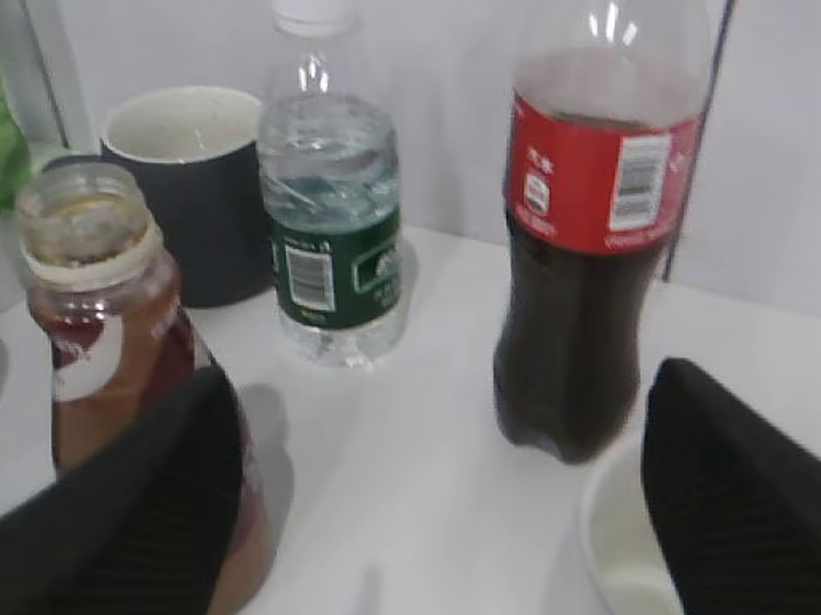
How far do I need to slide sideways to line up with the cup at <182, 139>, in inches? Left 5 in.
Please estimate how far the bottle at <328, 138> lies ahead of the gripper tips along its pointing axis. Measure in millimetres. Roughly 198 mm.
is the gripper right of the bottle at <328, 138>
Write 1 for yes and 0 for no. 1
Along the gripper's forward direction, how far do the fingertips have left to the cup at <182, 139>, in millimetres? Roughly 302 mm.
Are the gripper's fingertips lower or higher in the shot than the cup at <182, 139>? Lower.
